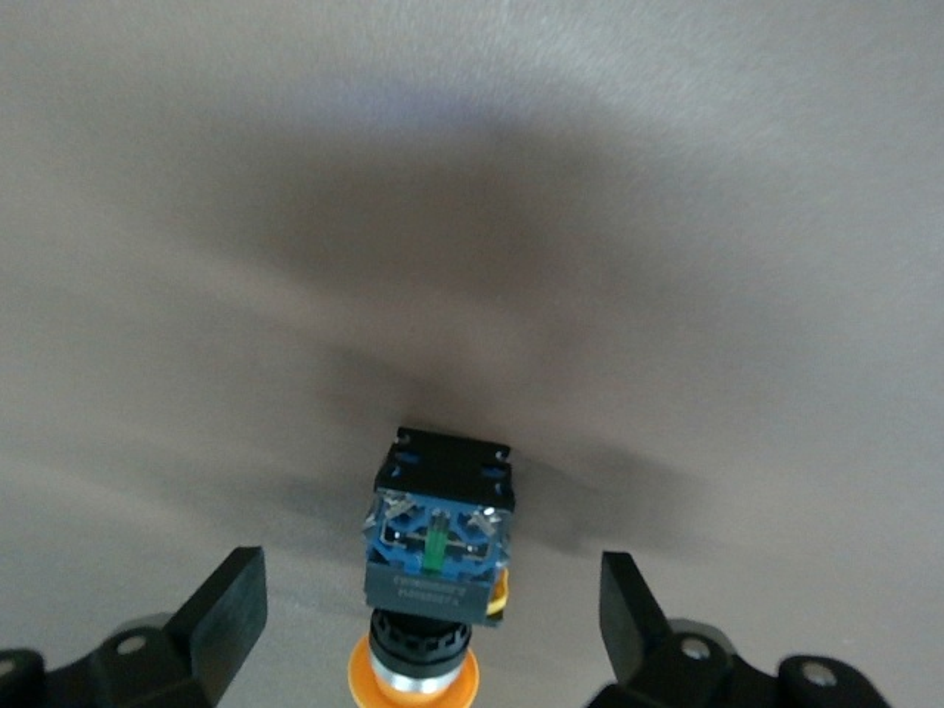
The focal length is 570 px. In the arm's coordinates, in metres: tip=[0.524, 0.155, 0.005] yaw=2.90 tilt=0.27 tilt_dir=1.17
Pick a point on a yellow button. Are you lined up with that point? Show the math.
Yellow button: at (431, 568)
Going straight down, the gripper lands at: (438, 564)
Offset right in the image ~ 0.001 m
Offset up in the image ~ 0.014 m
Image right, in the arm's axes = (cos(yaw), sin(yaw)) = (cos(2.90), sin(2.90)) = (-0.971, 0.239)
Image up, in the arm's axes = (-sin(yaw), cos(yaw)) = (-0.239, -0.971)
Move = offset right * image right + offset up * image up = 0.001 * (-0.971, 0.239) + 0.014 * (-0.239, -0.971) = (-0.004, -0.013) m
Target = tip + move = (0.524, 0.155) + (-0.004, -0.013) = (0.520, 0.142) m
Length of the move = sqrt((-0.004)**2 + (-0.013)**2) = 0.014 m
Lined up (within 0.02 m)? 0.014 < 0.02, so yes
